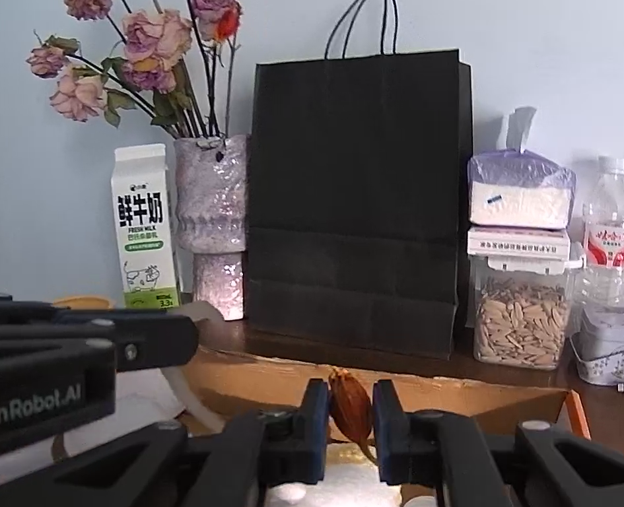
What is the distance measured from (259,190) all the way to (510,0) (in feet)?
1.265

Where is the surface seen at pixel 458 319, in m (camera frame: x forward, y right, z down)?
(0.510, 0.157, 0.070)

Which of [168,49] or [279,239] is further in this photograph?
[279,239]

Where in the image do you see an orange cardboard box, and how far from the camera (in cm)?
[493,396], 30.5 cm

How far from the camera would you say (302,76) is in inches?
21.31

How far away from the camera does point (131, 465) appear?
0.072 meters

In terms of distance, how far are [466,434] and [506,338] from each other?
0.428 meters

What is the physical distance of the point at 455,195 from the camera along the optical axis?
47.0 centimetres

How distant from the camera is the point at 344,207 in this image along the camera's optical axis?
0.538 meters

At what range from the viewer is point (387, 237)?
1.702ft

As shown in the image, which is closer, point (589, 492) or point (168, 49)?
point (589, 492)

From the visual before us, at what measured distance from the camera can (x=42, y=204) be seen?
0.950 meters

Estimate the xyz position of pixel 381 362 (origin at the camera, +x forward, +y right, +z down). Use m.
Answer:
(0.513, 0.073, 0.116)

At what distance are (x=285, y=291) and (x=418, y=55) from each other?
0.309m

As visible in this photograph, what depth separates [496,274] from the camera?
0.468m

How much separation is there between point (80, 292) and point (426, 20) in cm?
82.0

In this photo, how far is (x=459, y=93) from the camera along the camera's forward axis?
0.449m
